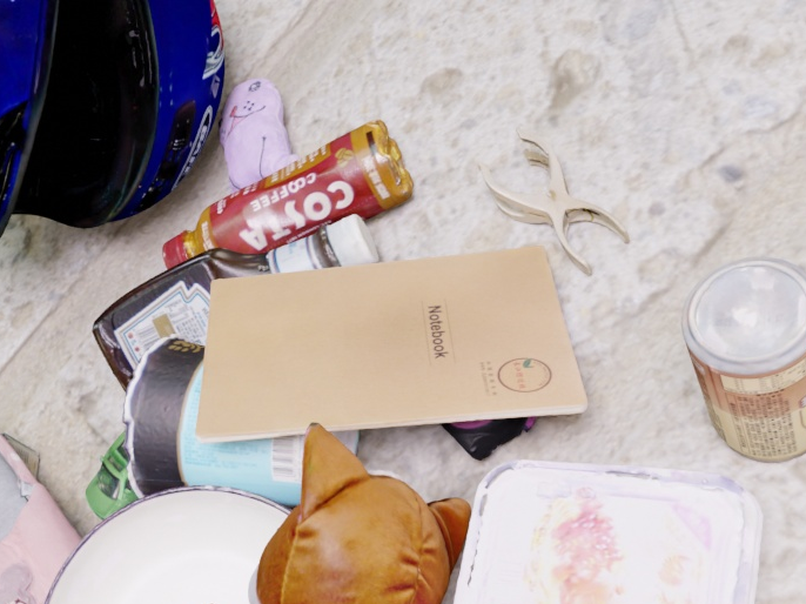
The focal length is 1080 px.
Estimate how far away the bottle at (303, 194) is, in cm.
74.0
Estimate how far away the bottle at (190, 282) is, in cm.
72.0
